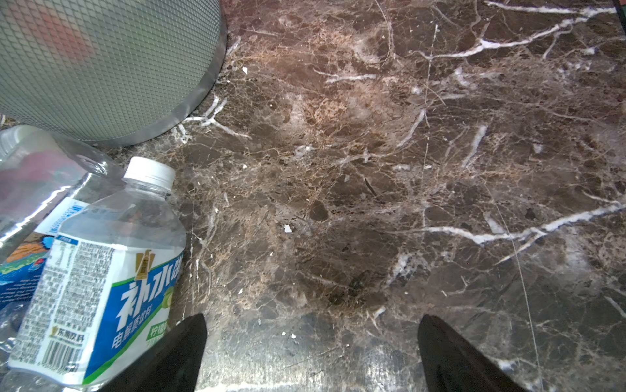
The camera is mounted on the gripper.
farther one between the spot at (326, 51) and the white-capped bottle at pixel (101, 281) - The spot at (326, 51).
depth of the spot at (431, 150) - 7.7in.
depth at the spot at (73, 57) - 5.5in.
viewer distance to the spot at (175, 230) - 6.8in.
